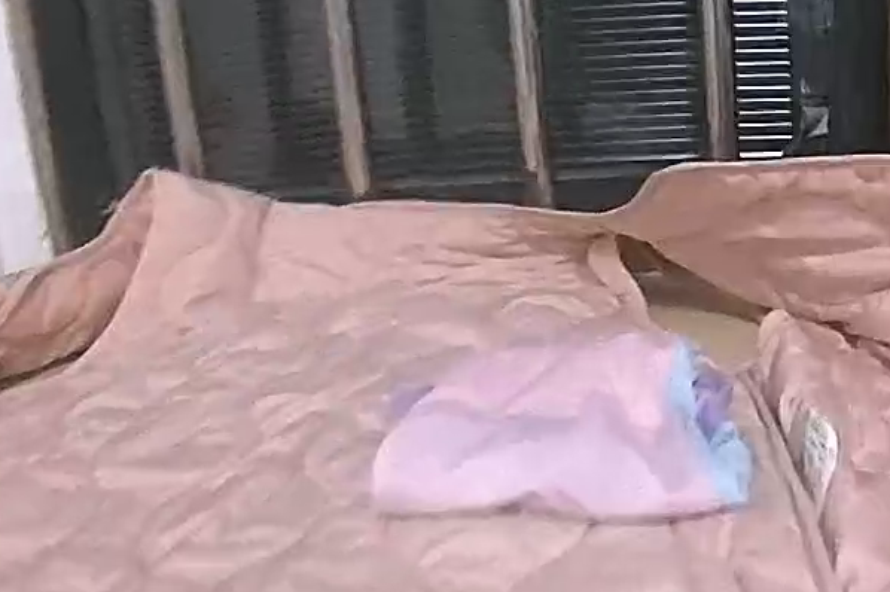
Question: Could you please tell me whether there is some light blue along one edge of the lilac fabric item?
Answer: Yes, there is.

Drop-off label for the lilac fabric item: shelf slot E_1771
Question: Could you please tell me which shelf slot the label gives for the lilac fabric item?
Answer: The label gives shelf slot E_1771.

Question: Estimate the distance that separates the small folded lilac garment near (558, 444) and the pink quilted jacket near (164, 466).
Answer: 209 mm

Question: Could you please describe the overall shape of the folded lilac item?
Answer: Roughly rectangular

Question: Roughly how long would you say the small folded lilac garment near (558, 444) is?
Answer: 156 mm

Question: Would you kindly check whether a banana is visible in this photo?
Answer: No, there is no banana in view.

